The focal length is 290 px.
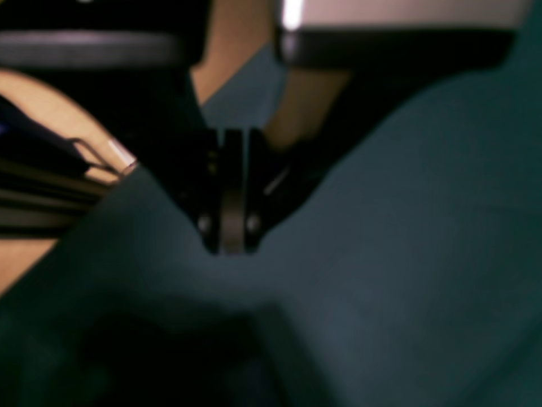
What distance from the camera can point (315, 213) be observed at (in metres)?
0.15

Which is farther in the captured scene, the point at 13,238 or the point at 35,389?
the point at 13,238

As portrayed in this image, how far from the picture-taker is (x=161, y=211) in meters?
0.15

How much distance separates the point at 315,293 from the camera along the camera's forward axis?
14.5 centimetres

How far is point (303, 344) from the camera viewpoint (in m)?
0.14

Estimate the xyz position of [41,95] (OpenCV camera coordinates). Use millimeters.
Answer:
(-851, -398, 1038)

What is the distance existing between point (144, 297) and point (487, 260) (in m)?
0.16

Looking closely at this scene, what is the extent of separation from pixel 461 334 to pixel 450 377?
1.9cm

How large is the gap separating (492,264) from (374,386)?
0.244 ft

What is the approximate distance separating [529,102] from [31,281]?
265 millimetres

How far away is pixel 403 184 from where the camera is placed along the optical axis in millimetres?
152

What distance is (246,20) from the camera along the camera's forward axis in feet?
3.30

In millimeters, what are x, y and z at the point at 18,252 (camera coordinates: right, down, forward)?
(-786, 155, 868)

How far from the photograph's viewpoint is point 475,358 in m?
0.14

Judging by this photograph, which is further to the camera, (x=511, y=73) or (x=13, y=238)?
(x=13, y=238)

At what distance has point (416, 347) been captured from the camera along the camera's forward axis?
0.14 meters

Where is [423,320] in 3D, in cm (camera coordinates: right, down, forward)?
(6.7, 5.2, 14.2)

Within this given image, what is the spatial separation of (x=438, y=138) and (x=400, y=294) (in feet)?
0.25

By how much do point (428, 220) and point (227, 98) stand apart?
0.12m

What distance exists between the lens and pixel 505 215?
14.9cm

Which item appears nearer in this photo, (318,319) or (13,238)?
(318,319)
